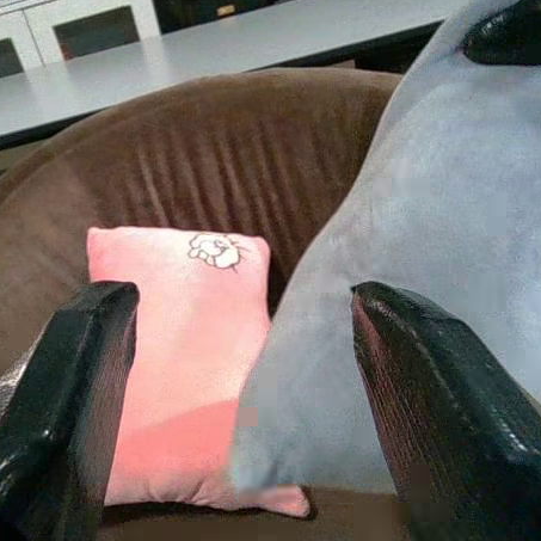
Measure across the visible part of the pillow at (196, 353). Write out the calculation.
Physical size ≈ 34.9 cm
Opposite edges: (188, 232), (207, 505)
Size in pixels = √((207 - 188)² + (505 - 232)²) = 274 px
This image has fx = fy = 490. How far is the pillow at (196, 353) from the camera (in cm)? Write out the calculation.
Depth = focal length × physical size / size in pixels = 490 × 34.9 / 274 = 62.4 cm
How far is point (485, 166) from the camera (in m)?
0.22
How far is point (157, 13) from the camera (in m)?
1.41
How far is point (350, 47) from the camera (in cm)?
84.5
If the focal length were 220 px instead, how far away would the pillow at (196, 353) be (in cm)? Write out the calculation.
Depth = focal length × physical size / size in pixels = 220 × 34.9 / 274 = 28.0 cm
